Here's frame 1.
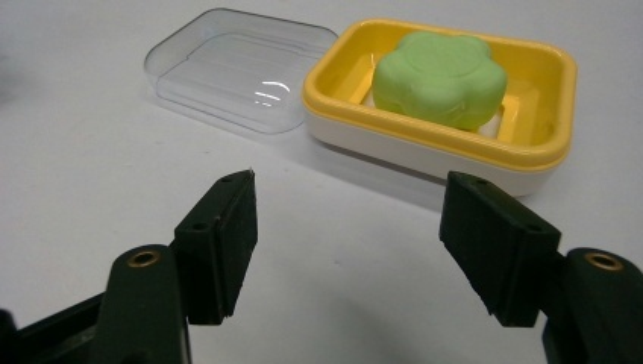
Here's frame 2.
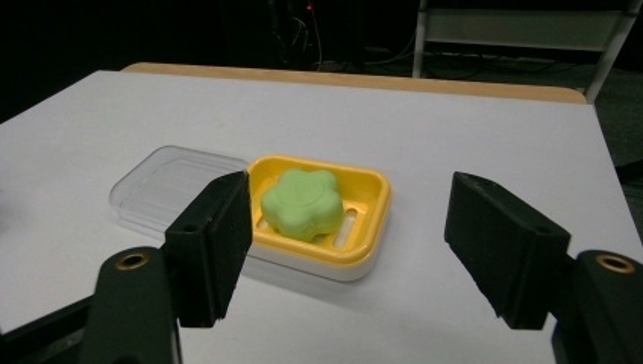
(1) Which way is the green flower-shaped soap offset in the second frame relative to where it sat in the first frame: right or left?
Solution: left
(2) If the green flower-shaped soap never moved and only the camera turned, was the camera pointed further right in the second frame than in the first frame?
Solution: yes
